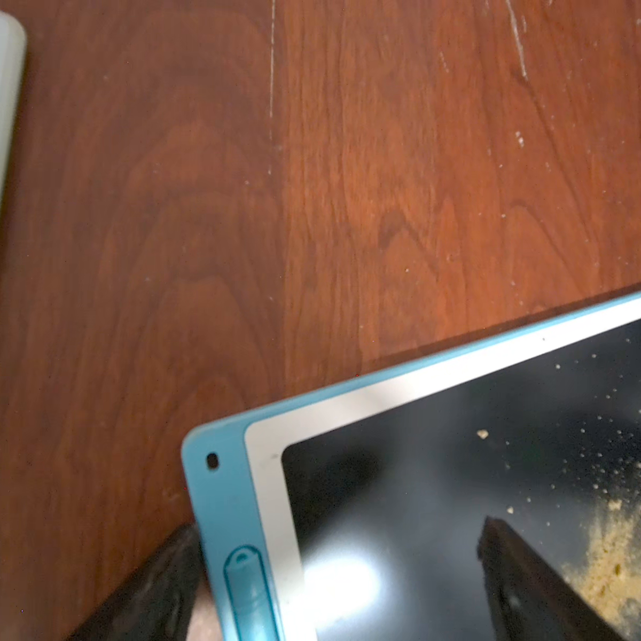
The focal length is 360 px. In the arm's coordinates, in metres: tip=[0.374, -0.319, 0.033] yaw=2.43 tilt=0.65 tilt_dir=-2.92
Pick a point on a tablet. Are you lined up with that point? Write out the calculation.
Tablet: at (567, 428)
Spot straight below the gripper: (324, 511)
Offset right in the image: about 0.108 m
Offset up in the image: about 0.014 m
Image right, in the arm's axes = (cos(yaw), sin(yaw)) = (cos(2.43), sin(2.43)) = (-0.757, 0.653)
Image up, in the arm's axes = (-sin(yaw), cos(yaw)) = (-0.653, -0.757)
Move = offset right * image right + offset up * image up = 0.108 * (-0.757, 0.653) + 0.014 * (-0.653, -0.757) = (-0.091, 0.060) m
Goal = tip + move = (0.374, -0.319) + (-0.091, 0.060) = (0.283, -0.259) m
Distance to move = sqrt((-0.091)^2 + 0.060^2) = 0.109 m
Lined up (within 0.02 m)? 0.109 >= 0.02, so no
